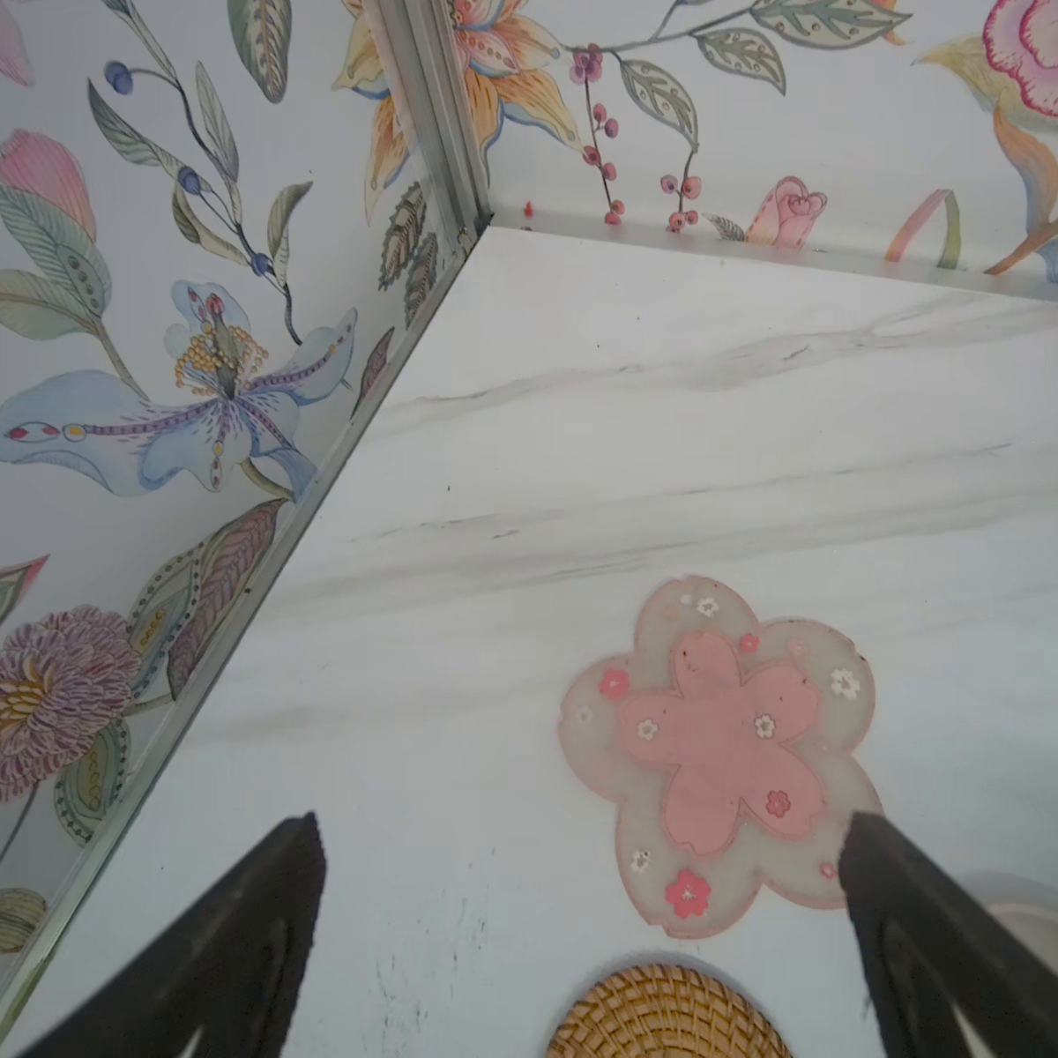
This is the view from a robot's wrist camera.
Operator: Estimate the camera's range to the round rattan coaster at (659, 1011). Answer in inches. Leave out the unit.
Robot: 9.3
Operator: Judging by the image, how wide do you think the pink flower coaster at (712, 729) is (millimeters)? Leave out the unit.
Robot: 141
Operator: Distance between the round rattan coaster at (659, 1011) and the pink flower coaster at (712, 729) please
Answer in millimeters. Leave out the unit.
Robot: 107
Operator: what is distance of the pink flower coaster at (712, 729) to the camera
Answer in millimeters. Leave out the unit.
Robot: 290
